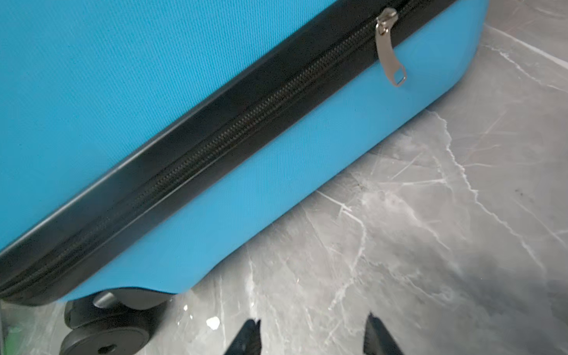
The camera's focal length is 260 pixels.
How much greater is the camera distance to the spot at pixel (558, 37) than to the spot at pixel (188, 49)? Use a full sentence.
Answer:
Along the optical axis, the spot at pixel (558, 37) is offset behind the spot at pixel (188, 49) by 0.078 m.
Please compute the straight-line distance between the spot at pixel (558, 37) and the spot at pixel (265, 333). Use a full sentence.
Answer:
A straight line from the spot at pixel (558, 37) to the spot at pixel (265, 333) would be 0.314 m long.
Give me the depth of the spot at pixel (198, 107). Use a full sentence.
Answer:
The range from the camera to the spot at pixel (198, 107) is 0.120 m.
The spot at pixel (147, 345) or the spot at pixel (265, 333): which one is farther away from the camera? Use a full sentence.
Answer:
Given the spot at pixel (147, 345) and the spot at pixel (265, 333), the farther one from the lens is the spot at pixel (147, 345).
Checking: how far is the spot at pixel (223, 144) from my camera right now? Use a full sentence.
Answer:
From the lens, the spot at pixel (223, 144) is about 0.134 m away.
